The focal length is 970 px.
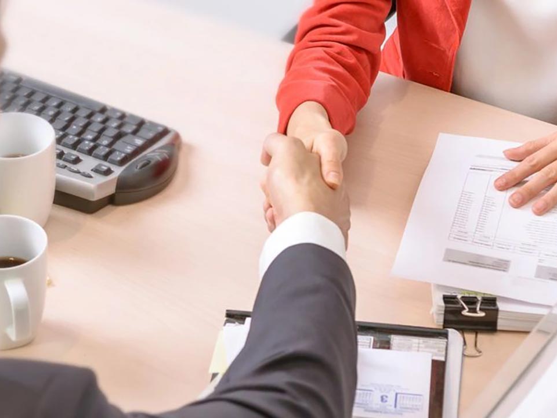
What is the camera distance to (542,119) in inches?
52.5

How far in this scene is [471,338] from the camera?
0.86m

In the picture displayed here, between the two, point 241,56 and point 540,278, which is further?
point 241,56

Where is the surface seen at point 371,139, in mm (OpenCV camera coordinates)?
(104, -79, 1106)

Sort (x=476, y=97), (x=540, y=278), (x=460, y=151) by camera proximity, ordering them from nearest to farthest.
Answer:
(x=540, y=278) → (x=460, y=151) → (x=476, y=97)

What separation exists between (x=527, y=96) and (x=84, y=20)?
0.60 m

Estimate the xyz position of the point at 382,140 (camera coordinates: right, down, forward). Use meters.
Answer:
(0.12, -0.08, 1.10)

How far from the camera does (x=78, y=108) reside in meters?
1.03

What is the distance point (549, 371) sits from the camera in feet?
2.58

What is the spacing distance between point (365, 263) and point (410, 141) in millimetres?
225

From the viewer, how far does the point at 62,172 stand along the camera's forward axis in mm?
952

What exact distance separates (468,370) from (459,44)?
1.84ft

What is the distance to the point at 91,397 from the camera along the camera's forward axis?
1.80 feet

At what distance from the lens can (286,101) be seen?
108 centimetres

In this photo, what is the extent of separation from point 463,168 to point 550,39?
32 centimetres

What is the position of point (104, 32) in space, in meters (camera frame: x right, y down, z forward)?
(-0.22, -0.23, 1.24)

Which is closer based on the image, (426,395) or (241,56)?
(426,395)

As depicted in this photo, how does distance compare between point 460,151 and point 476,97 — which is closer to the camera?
point 460,151

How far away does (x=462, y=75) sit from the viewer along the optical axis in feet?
4.40

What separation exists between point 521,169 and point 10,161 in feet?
1.69

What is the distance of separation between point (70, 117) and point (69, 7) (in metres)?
0.32

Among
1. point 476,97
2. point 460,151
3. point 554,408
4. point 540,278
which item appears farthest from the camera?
point 476,97

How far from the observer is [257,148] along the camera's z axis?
1073 millimetres
